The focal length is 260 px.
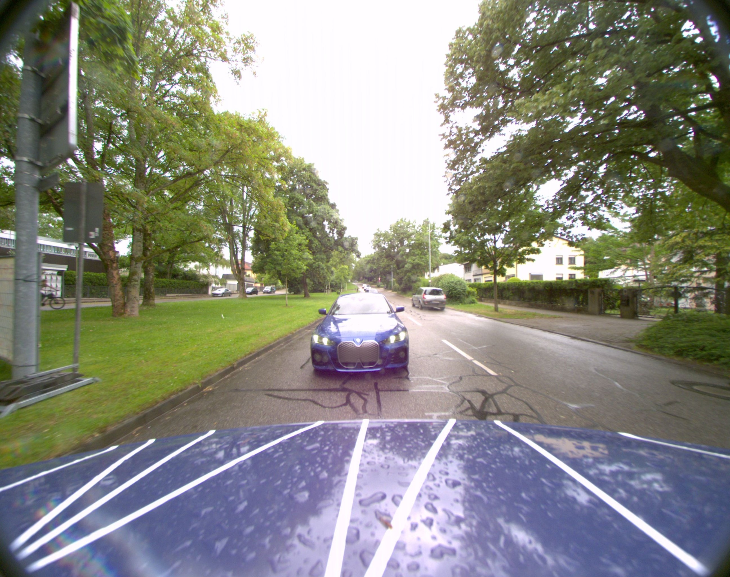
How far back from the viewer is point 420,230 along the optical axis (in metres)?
46.5

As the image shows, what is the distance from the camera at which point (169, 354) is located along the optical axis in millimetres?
5888

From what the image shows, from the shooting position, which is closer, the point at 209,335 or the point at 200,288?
the point at 209,335

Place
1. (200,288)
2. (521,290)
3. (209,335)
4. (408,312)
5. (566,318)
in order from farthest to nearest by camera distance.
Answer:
(200,288) > (521,290) > (408,312) > (566,318) > (209,335)

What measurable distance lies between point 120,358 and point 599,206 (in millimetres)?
15947

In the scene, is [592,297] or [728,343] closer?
[728,343]

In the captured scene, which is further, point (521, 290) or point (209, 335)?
point (521, 290)

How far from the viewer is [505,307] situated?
63.3 ft

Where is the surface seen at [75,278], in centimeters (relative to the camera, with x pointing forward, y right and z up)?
(373, -424, 19)

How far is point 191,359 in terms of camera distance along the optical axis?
5.58 meters

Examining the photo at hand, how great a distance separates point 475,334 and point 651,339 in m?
4.30

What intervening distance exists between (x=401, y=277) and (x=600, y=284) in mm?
37646

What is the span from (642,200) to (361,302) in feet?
34.9

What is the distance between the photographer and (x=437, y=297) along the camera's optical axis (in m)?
16.3

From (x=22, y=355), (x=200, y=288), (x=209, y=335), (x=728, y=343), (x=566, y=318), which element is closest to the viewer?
(x=22, y=355)

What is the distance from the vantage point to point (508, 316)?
14242 mm

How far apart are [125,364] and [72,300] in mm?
1948

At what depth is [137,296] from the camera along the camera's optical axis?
9864 mm

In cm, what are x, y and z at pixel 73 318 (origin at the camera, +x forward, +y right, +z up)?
(374, -427, -39)

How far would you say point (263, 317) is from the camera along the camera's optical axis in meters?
12.7

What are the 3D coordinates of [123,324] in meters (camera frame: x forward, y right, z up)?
(8.89, -8.42, -1.15)

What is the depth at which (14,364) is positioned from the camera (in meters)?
3.88

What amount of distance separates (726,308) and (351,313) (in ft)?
39.7
